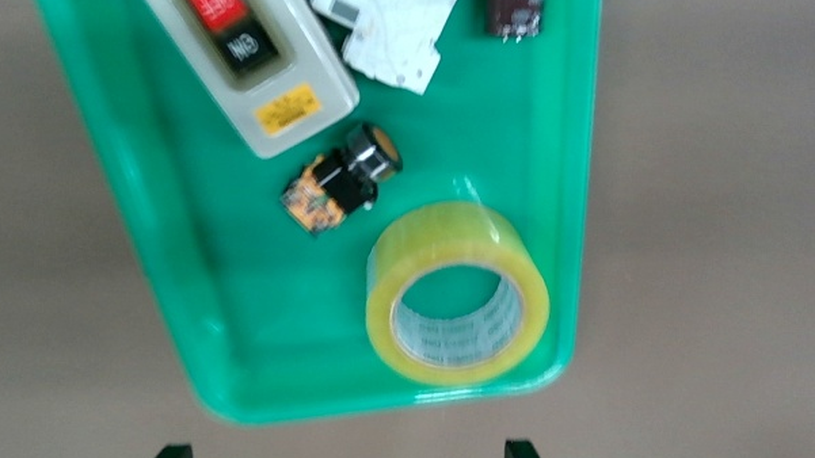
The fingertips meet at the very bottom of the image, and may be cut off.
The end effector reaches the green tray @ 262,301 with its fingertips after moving 7.6 centimetres left, 1.1 centimetres up and 20.4 centimetres forward.
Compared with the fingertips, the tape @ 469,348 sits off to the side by 6.6 centimetres right.
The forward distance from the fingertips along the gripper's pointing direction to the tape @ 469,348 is 18.6 centimetres.
